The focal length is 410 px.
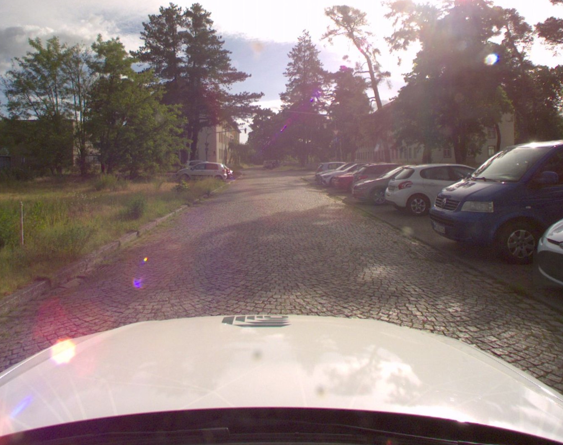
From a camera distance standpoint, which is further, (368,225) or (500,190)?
(368,225)

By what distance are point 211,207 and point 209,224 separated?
154 inches

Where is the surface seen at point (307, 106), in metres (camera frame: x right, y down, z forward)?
(4.24, -19.11, 66.17)

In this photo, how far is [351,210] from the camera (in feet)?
43.9

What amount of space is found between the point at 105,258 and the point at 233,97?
149ft

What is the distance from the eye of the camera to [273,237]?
8310 millimetres

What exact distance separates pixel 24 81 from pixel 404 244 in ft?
97.8

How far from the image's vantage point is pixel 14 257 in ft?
19.1

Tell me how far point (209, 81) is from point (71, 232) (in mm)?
47827

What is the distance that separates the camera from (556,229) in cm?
539

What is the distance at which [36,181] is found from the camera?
79.7 feet

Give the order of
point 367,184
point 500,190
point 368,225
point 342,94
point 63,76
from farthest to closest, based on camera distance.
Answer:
point 342,94, point 63,76, point 367,184, point 368,225, point 500,190

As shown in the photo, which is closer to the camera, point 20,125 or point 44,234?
point 44,234

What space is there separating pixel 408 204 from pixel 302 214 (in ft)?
10.1

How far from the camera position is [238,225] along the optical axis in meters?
9.87

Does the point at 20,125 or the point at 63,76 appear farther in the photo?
the point at 20,125

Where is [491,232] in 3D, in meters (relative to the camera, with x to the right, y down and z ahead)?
(3.28, 0.12, 6.80)

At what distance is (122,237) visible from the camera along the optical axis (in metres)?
8.19

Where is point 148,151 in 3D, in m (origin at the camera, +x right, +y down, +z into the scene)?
(-8.62, -4.52, 25.28)

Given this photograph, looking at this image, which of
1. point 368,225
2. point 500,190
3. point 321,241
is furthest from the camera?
point 368,225

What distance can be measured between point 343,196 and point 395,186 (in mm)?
6174

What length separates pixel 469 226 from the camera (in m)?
6.87

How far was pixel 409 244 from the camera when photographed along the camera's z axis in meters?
8.28
